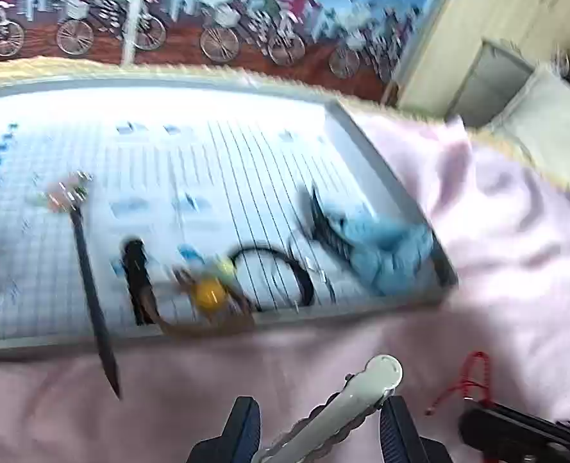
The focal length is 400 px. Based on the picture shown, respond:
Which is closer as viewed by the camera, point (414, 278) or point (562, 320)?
point (414, 278)

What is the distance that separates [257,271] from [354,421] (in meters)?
0.140

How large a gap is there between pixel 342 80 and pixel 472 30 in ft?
1.606

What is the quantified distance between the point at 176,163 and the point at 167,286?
116 mm

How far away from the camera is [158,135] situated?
0.312 m

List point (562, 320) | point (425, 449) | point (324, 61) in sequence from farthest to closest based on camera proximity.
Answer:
point (324, 61) → point (562, 320) → point (425, 449)

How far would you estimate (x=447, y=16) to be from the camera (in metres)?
1.036

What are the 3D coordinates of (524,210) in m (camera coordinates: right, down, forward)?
(0.278, -0.036, 0.404)

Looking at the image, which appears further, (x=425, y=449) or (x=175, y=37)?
(x=175, y=37)

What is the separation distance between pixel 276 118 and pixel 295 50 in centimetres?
70.0

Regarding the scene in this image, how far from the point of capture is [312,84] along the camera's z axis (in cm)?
107.1

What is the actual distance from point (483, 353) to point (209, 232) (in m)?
0.199

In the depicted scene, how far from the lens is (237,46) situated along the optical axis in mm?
925

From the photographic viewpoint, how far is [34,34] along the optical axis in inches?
29.10

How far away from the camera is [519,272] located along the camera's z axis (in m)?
0.308

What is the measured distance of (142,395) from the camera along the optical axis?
156 millimetres

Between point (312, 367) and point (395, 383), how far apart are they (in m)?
0.084

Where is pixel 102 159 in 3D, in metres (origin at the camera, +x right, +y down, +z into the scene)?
(-0.137, -0.059, 0.272)

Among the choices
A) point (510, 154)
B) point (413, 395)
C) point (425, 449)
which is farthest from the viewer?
point (510, 154)

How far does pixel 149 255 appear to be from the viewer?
0.222 meters

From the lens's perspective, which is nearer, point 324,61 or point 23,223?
point 23,223

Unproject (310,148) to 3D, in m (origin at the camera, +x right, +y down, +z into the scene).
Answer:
(0.023, -0.078, 0.363)

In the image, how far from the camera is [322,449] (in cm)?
10.2
